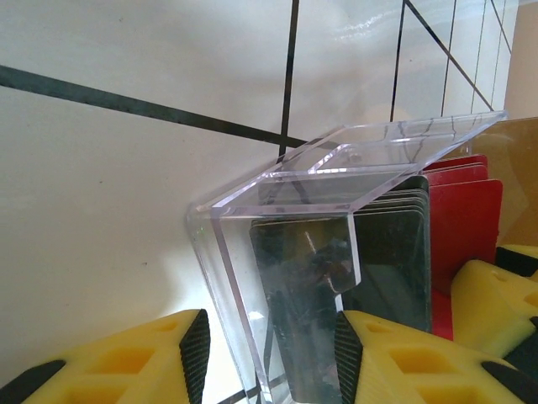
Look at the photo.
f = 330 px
gripper approach distance the red card @ (x=466, y=208) (mm): 34
finger alignment to the red card @ (x=466, y=208) (mm; use signs: + is right and down): 67, -20
